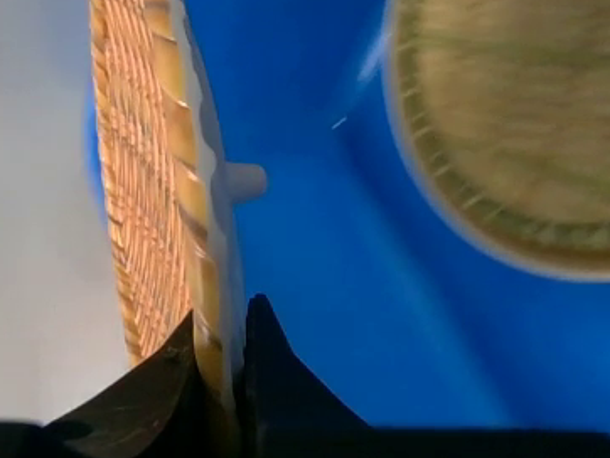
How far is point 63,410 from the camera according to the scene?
0.61 metres

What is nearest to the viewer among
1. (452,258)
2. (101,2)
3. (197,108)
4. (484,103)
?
(197,108)

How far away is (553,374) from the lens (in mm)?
290

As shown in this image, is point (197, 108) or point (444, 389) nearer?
point (197, 108)

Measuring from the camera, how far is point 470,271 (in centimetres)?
32.4

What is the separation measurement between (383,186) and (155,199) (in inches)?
8.03

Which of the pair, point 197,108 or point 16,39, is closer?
point 197,108

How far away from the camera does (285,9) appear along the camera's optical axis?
331 millimetres

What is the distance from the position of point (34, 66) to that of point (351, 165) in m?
0.18

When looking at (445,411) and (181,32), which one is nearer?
(181,32)

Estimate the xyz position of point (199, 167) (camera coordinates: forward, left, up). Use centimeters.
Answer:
(10.2, 1.6, 1.0)

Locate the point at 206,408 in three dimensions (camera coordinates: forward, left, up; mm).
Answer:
(96, 15, -26)

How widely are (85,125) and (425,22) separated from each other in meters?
0.19

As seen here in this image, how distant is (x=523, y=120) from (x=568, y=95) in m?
0.02

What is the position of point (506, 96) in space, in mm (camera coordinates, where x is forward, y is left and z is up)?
(282, -84, 55)

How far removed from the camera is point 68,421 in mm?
77

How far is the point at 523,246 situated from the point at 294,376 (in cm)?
19.3

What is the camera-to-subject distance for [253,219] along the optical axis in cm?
34.2

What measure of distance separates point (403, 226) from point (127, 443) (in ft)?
0.98

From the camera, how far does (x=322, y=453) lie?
3.3 centimetres

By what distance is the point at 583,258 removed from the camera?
0.810 ft

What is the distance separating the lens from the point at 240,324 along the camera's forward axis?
0.349 feet

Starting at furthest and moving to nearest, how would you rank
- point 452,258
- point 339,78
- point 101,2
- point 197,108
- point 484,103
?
point 339,78, point 452,258, point 484,103, point 101,2, point 197,108
